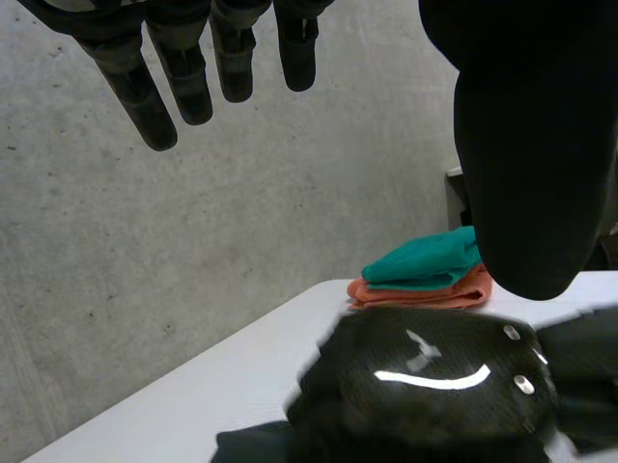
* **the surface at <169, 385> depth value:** 24.7 inches
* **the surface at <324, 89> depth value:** 43.6 inches
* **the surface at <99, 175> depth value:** 24.8 inches
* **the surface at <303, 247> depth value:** 38.7 inches
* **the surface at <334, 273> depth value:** 42.1 inches
